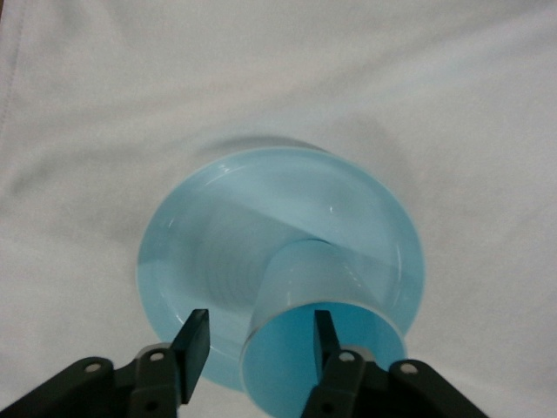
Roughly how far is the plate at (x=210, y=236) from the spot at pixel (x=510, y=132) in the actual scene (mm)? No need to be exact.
197 mm
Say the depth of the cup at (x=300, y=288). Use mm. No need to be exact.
162 mm
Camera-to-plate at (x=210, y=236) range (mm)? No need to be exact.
222 mm
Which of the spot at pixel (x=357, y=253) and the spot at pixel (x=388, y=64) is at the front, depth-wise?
the spot at pixel (x=388, y=64)
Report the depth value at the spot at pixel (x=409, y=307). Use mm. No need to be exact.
238 mm
